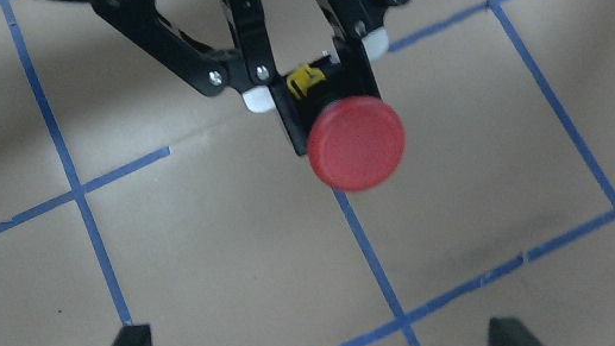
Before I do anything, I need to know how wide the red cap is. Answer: 0.041 metres.
